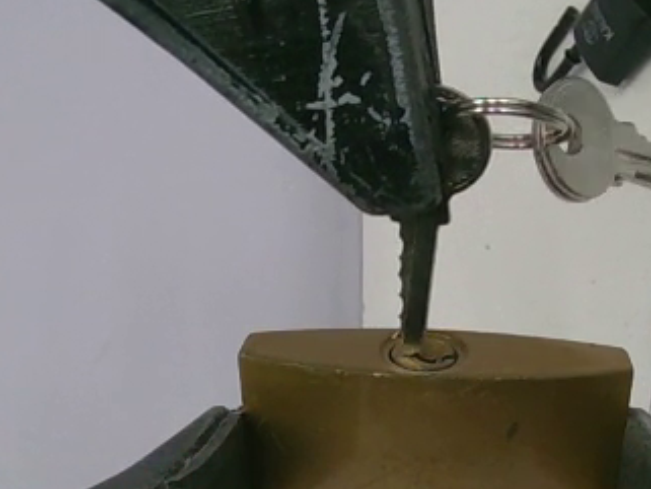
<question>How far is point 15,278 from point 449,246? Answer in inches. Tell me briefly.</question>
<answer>The straight-line distance between point 15,278 and point 449,246 is 13.4 inches.</answer>
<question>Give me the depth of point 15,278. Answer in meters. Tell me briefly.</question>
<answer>The estimated depth of point 15,278 from the camera is 0.657 meters.</answer>
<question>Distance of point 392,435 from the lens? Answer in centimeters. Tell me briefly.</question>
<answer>The distance between the lens and point 392,435 is 12.8 centimeters.</answer>
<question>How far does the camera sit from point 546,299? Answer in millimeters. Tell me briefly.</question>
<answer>The range from the camera to point 546,299 is 505 millimeters.</answer>
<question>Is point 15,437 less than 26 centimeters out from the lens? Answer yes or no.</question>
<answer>no</answer>
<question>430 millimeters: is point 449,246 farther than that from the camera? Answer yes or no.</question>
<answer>yes</answer>
